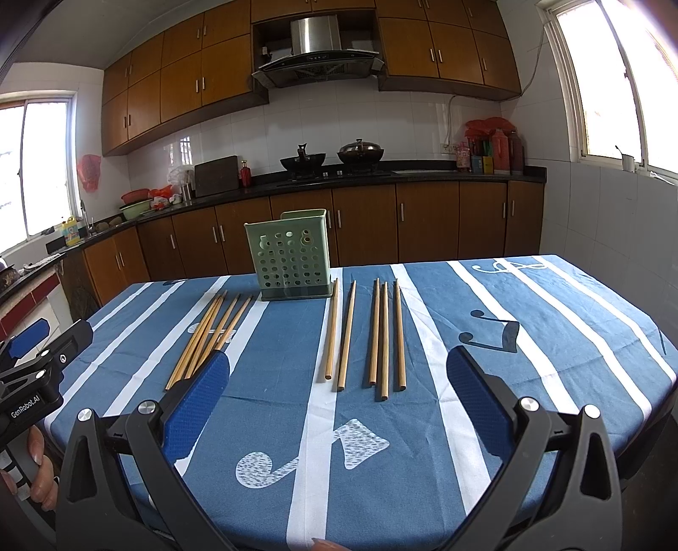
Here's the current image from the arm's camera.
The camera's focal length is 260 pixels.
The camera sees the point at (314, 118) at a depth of one hundred eighty-one centimetres.
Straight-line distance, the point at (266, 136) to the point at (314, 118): forty-two centimetres.
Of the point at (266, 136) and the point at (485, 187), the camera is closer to the point at (485, 187).
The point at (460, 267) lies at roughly fifty-three centimetres from the camera.
